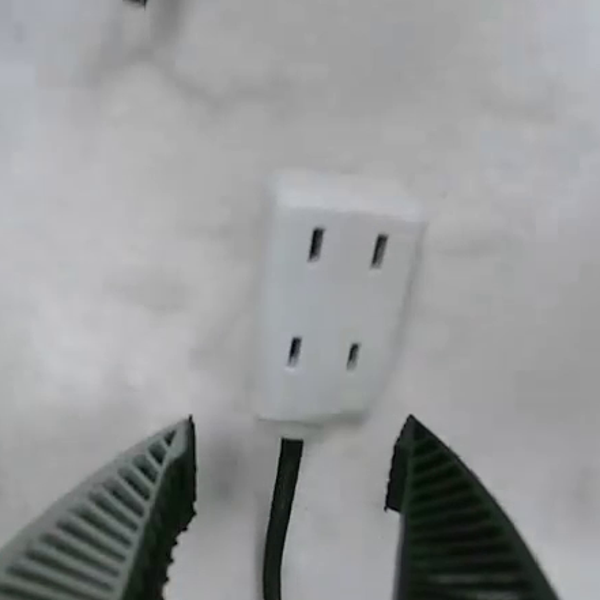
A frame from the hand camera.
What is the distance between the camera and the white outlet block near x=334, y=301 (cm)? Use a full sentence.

The depth of the white outlet block near x=334, y=301 is 12.6 centimetres.

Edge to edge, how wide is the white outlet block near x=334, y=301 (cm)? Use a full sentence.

A grasp on the white outlet block near x=334, y=301 requires a jaw opening of about 3.1 centimetres.

